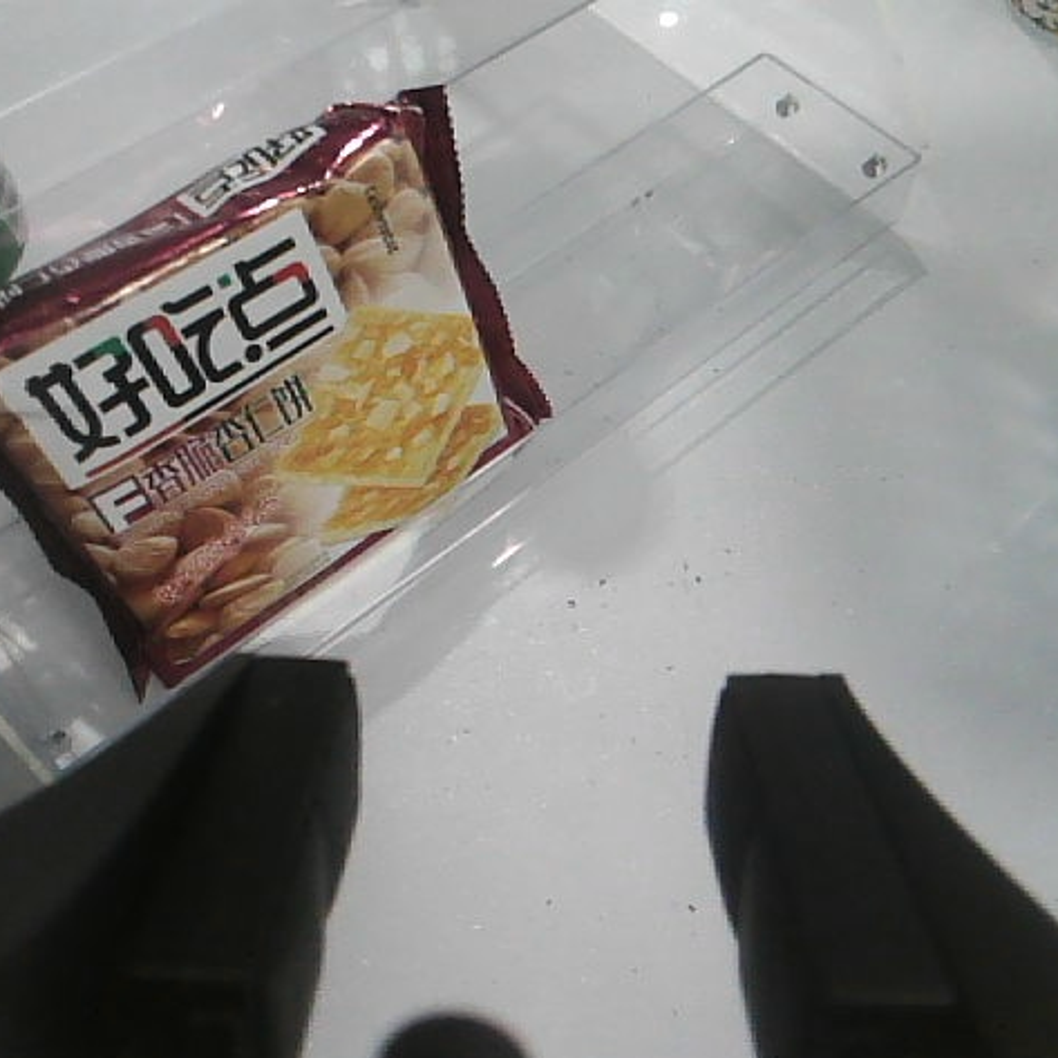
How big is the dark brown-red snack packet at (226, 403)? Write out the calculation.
Actual size ≈ 13.4 cm
Edges: (30, 520), (476, 255)
Size in pixels = sqrt((476 - 30)^2 + (520 - 255)^2) = 519 px
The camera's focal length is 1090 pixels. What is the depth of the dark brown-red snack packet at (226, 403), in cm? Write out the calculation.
Distance = focal length * actual size / size in pixels = 1090 * 13.4 / 519 = 28.1 cm
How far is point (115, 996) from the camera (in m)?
0.075
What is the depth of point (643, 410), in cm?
38.3
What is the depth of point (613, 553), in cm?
35.4
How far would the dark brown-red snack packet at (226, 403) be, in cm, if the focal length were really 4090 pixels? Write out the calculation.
Distance = focal length * actual size / size in pixels = 4090 * 13.4 / 519 = 105.6 cm
